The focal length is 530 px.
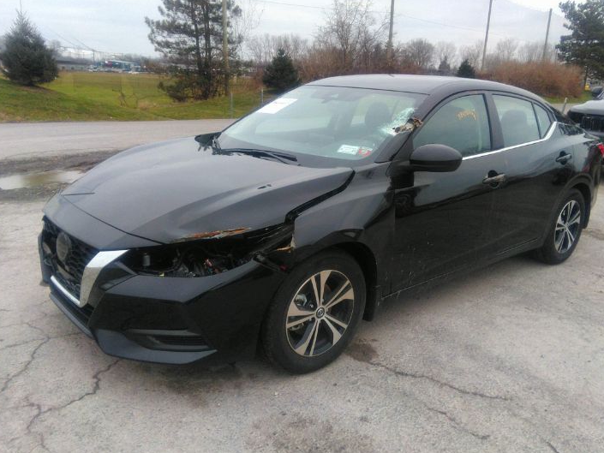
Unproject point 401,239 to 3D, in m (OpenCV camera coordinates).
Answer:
(0.63, 0.08, 3.34)

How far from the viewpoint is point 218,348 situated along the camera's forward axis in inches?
105

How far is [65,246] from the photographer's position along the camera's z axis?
2976 mm

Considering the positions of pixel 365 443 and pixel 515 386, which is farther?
pixel 515 386

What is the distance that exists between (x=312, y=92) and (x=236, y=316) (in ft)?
7.67

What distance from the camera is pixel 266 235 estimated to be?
2684mm

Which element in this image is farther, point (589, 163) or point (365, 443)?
point (589, 163)

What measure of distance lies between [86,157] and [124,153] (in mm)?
6108

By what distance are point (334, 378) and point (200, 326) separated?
0.92m

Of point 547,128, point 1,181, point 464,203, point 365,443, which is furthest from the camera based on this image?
point 1,181

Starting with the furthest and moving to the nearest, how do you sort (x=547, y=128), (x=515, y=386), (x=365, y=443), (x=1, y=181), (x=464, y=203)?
1. (x=1, y=181)
2. (x=547, y=128)
3. (x=464, y=203)
4. (x=515, y=386)
5. (x=365, y=443)

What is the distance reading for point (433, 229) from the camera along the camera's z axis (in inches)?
140

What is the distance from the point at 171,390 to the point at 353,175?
1.59 meters

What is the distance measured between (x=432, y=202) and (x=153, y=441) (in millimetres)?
2184

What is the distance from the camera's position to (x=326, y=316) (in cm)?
307

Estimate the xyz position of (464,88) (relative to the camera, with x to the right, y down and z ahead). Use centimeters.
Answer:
(120, -102, 391)

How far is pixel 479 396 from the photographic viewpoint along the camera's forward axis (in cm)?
295

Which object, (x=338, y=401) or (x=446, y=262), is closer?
(x=338, y=401)

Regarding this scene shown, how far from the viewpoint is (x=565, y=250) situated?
5049mm

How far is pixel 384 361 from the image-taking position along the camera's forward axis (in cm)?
327

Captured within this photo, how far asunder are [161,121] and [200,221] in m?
19.1

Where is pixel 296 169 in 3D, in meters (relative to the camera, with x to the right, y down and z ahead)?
(-0.03, -0.34, 3.22)

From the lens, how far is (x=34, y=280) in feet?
13.8
